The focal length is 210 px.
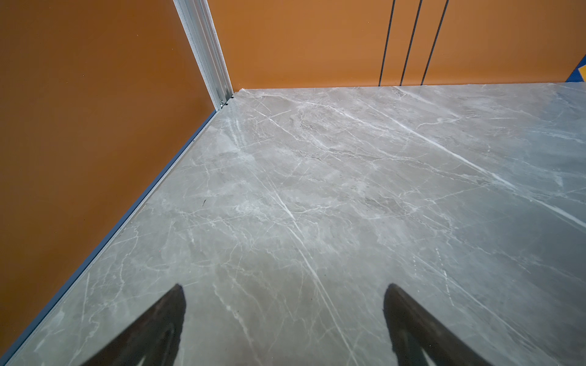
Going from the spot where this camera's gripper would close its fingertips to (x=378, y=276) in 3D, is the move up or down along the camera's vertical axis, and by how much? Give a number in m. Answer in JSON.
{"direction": "down", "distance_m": 0.022}

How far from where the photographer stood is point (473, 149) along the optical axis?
0.783 feet

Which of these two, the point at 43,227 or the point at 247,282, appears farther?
the point at 43,227

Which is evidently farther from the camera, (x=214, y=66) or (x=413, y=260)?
(x=214, y=66)

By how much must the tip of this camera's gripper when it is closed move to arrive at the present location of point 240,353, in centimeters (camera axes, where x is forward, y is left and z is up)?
(5.0, 3.1, -6.3)

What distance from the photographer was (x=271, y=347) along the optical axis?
14.3 centimetres

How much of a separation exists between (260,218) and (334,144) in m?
0.14

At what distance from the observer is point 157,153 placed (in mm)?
326

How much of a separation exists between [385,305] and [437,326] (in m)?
0.03

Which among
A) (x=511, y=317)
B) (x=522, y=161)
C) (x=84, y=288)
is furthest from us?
(x=522, y=161)

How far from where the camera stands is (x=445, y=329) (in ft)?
0.22

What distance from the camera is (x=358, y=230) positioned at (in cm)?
19.2

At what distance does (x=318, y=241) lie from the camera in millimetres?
190

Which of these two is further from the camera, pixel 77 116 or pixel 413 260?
pixel 77 116

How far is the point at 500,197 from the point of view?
0.19 metres

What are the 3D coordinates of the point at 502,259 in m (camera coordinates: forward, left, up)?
(0.160, -0.169, -0.058)

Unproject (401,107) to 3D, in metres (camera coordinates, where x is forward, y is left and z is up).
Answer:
(0.317, -0.179, 0.104)

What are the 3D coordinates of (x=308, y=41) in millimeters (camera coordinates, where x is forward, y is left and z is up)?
(385, -42, 240)

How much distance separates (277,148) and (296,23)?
0.24 meters

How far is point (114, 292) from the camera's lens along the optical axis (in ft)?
0.61

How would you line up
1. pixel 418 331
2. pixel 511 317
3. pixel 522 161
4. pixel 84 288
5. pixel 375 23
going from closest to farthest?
pixel 418 331
pixel 511 317
pixel 84 288
pixel 522 161
pixel 375 23

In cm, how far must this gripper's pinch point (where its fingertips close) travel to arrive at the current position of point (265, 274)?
8.8

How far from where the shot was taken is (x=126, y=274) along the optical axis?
196 millimetres

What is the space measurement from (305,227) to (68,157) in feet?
0.87

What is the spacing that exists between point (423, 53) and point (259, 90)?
0.995 feet

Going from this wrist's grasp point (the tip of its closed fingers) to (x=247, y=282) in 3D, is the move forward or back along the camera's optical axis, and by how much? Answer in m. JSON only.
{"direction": "forward", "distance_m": 0.080}

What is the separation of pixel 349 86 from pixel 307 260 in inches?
14.15
